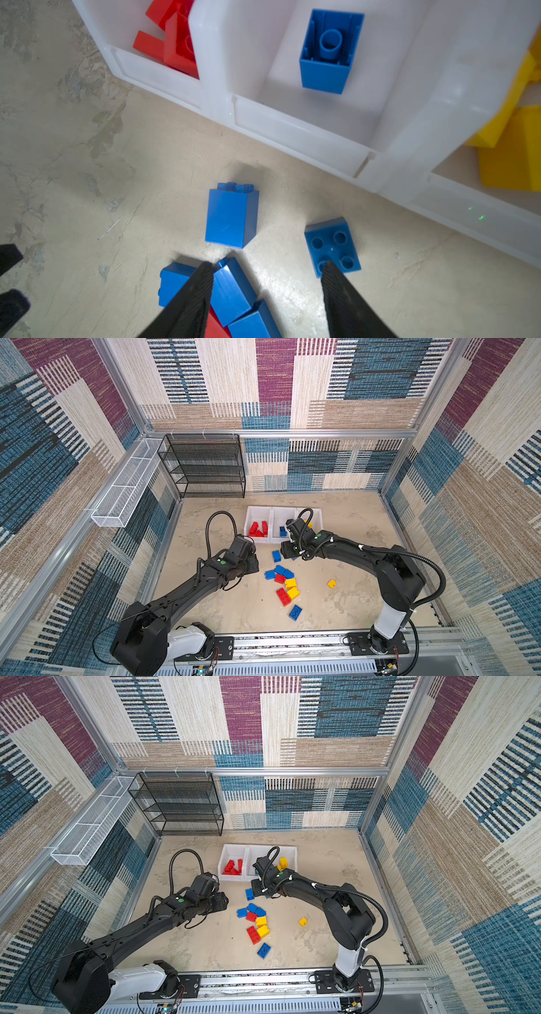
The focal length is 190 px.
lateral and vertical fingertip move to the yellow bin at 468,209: 10.8 cm right, 2.3 cm up
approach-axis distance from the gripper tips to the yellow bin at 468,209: 1.8 cm
